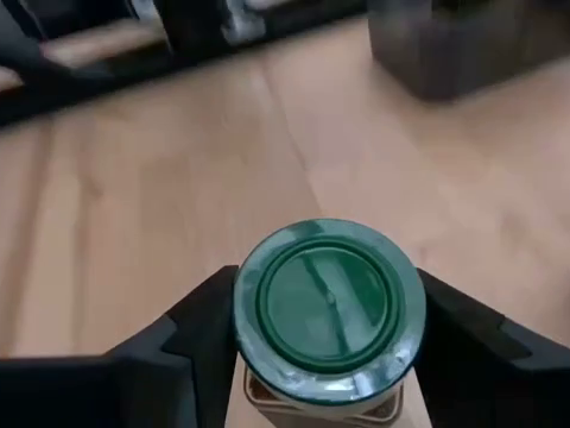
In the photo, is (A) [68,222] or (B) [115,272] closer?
(B) [115,272]

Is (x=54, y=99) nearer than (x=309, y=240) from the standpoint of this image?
No

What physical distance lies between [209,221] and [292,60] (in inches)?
8.83

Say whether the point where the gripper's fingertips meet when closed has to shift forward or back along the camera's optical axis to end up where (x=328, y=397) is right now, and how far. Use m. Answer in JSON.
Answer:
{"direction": "back", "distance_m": 0.032}

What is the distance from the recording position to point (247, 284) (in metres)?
0.09

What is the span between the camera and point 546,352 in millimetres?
60

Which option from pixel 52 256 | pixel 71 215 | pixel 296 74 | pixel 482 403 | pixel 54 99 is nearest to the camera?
pixel 482 403

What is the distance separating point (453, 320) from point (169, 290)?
232mm

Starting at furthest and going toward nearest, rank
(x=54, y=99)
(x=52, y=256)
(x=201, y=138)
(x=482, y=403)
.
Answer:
1. (x=54, y=99)
2. (x=201, y=138)
3. (x=52, y=256)
4. (x=482, y=403)

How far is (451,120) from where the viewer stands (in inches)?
12.68

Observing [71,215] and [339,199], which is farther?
[71,215]

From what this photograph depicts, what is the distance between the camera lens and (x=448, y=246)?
25.3 centimetres

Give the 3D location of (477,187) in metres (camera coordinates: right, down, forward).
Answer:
(0.140, -0.019, 0.276)

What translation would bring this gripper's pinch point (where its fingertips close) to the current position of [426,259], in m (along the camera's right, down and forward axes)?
(0.081, 0.011, 0.140)

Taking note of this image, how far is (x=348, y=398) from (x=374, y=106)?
12.35 inches

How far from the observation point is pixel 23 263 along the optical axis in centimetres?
31.4

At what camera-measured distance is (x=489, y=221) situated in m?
0.26

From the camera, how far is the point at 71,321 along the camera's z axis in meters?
0.27

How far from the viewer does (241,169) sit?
334 mm

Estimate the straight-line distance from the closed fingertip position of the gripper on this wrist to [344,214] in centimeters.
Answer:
17.8

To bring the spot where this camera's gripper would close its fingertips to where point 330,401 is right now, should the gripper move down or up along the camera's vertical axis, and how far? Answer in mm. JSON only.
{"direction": "down", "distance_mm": 19}

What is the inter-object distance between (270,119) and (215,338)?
1.055 ft

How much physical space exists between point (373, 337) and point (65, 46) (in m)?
0.63

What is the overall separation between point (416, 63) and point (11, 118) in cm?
44.3

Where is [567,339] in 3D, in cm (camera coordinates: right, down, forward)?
(15.3, 6.8, 20.6)

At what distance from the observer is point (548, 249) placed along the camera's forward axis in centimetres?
23.8

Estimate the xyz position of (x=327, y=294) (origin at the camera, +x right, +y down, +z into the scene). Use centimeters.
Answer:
(1.0, 1.8, 8.8)
